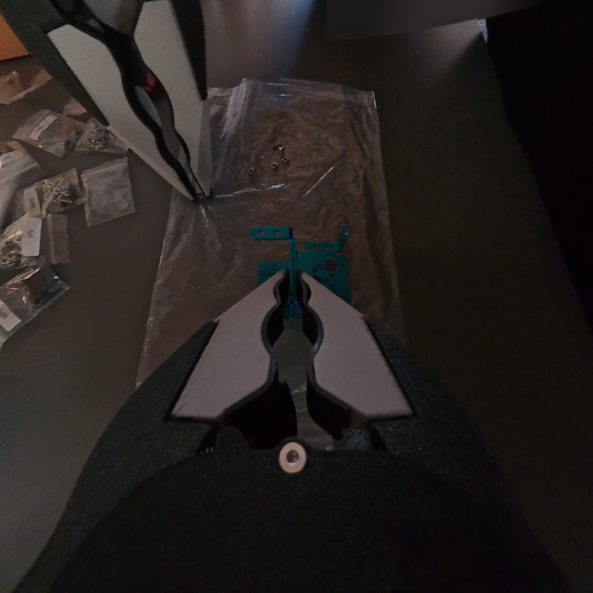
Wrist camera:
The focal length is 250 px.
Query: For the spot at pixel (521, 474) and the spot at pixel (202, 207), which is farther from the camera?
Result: The spot at pixel (202, 207) is farther.
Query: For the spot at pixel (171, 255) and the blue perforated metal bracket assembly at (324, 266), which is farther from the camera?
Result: The spot at pixel (171, 255) is farther.
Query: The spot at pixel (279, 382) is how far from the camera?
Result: It's about 16.0 cm away.
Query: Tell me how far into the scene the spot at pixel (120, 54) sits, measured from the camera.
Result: The camera is 13.9 cm from the spot at pixel (120, 54).
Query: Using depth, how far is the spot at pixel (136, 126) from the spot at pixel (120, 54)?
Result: Approximately 3.3 cm.
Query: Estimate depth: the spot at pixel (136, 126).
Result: That's 15.6 cm.
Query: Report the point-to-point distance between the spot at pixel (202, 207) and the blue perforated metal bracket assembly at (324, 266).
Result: Around 11.4 cm.
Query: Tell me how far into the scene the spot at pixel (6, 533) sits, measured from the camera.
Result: Roughly 14.1 cm.
